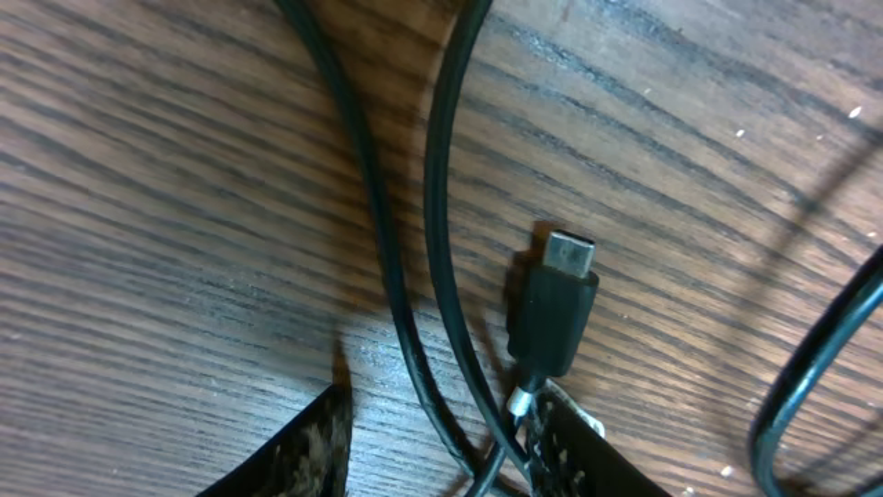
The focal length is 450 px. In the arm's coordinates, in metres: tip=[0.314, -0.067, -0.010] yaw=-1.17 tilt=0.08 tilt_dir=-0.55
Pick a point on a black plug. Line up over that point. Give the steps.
Black plug: pixel (552, 311)
Going straight down, the gripper lands at: (439, 406)
Error right in the picture: about 0.022 m
Error up in the picture: about 0.026 m
Picture right, in the arm's axes = (cos(yaw), sin(yaw)) = (cos(-1.17), sin(-1.17)) = (0.390, -0.921)
Picture up, in the arm's axes = (-sin(yaw), cos(yaw)) = (0.921, 0.390)
Move = error right * picture right + error up * picture up = 0.022 * (0.390, -0.921) + 0.026 * (0.921, 0.390) = (0.033, -0.010) m
New position = tip + move = (0.314, -0.067) + (0.033, -0.010) = (0.347, -0.077) m
Distance to move = sqrt(0.033^2 + (-0.010)^2) = 0.034 m
Lined up before moving (within 0.02 m)? 0.034 >= 0.02, so no
